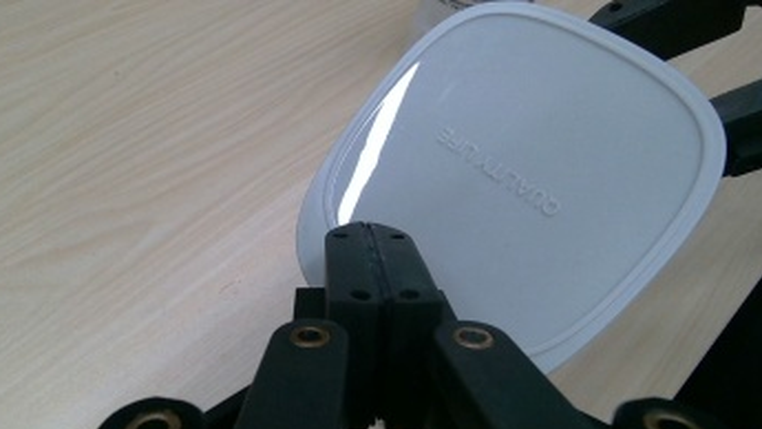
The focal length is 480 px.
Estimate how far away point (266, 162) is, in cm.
28.5
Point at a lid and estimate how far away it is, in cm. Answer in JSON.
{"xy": [531, 147], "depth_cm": 11.0}
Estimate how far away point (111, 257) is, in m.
0.246
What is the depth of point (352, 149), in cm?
13.3
